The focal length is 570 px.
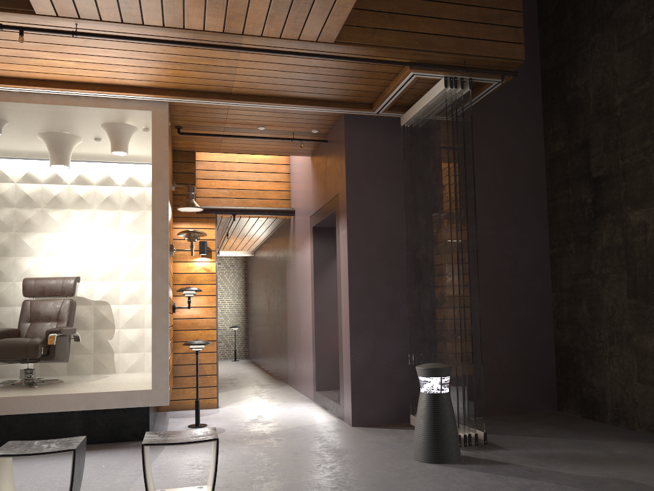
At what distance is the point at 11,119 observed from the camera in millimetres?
5171

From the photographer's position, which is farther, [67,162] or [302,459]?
[67,162]

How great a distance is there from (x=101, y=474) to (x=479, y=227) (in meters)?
4.17

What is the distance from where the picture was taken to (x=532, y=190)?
6089 mm

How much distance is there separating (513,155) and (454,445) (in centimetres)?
338

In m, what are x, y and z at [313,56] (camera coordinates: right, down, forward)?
(-0.10, -1.61, 4.20)

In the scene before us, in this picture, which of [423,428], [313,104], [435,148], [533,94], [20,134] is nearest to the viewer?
[423,428]

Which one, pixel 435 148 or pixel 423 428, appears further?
pixel 435 148

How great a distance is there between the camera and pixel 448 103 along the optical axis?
4.67 metres

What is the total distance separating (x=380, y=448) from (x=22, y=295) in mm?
4277

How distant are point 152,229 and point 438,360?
107 inches

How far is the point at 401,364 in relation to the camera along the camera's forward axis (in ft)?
18.3

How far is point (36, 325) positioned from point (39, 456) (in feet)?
5.59

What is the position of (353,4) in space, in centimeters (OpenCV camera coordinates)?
(17, -174, 364)

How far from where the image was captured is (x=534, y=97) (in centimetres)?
619

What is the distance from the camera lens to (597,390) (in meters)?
5.39

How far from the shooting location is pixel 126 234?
6.52 meters

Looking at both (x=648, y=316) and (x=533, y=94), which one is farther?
(x=533, y=94)

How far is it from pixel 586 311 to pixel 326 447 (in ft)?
9.54

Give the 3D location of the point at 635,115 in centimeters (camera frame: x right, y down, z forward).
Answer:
(268, -138, 491)

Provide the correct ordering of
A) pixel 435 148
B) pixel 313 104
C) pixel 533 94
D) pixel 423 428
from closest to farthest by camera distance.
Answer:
pixel 423 428, pixel 435 148, pixel 313 104, pixel 533 94

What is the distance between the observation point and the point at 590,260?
547 centimetres

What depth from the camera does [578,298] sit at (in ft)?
18.5
